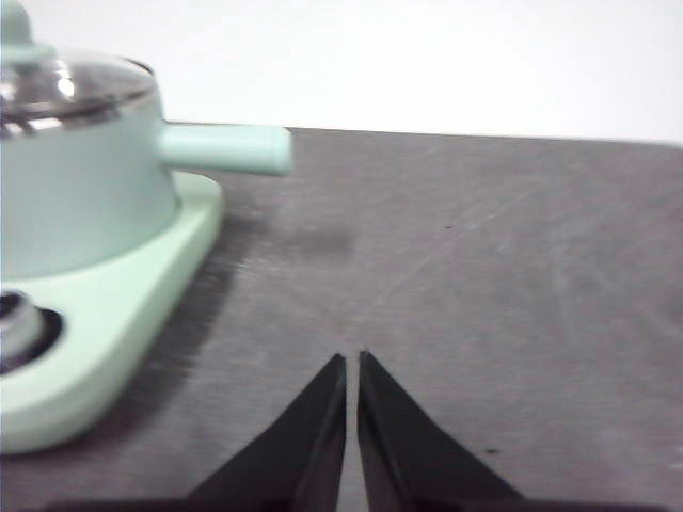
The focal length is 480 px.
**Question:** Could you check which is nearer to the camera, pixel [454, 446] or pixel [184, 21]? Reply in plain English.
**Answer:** Pixel [454, 446] is closer to the camera.

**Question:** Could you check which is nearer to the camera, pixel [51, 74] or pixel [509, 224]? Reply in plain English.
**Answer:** Pixel [51, 74] is closer to the camera.

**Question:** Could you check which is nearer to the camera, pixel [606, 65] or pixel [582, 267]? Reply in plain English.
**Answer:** Pixel [582, 267] is closer to the camera.

